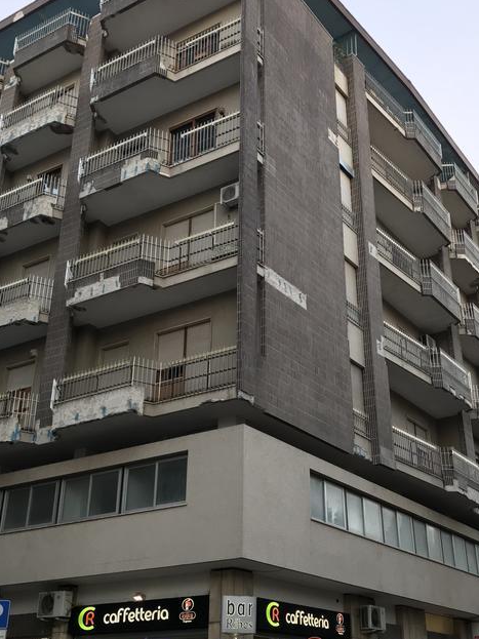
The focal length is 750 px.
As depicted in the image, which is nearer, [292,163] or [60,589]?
[60,589]

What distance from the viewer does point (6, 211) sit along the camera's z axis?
2438 cm

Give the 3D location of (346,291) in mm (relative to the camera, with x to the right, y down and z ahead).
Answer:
(3316, -857, 23281)

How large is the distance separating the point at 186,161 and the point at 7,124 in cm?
878

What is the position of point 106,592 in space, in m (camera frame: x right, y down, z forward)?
(-3.33, 6.81, 18.64)

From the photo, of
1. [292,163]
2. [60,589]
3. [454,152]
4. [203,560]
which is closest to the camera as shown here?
[203,560]

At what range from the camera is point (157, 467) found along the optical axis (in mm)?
18115

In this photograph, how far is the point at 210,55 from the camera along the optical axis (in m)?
22.6

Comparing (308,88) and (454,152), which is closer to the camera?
(308,88)

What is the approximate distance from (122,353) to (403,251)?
11108mm

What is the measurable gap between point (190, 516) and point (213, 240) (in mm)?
7427

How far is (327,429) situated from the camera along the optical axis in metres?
19.8

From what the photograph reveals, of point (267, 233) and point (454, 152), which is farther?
point (454, 152)

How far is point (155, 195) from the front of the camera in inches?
885

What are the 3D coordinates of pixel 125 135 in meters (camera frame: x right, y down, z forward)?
(-3.74, -6.04, 25.08)

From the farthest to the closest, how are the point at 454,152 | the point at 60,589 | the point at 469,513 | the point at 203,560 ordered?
1. the point at 454,152
2. the point at 469,513
3. the point at 60,589
4. the point at 203,560

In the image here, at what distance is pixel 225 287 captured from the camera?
2006 cm

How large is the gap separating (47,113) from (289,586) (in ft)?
54.8

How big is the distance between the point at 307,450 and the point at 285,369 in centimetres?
263

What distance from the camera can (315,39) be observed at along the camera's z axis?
2591 cm

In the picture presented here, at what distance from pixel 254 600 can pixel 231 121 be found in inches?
507

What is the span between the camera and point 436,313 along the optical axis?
28.0 m

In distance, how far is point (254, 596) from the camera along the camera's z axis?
659 inches
